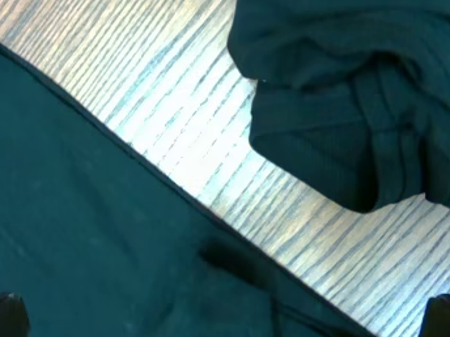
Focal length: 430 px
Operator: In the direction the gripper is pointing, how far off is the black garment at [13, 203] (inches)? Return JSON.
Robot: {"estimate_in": 6.1}
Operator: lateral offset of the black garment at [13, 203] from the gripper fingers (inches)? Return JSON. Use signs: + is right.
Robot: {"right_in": -5.2}
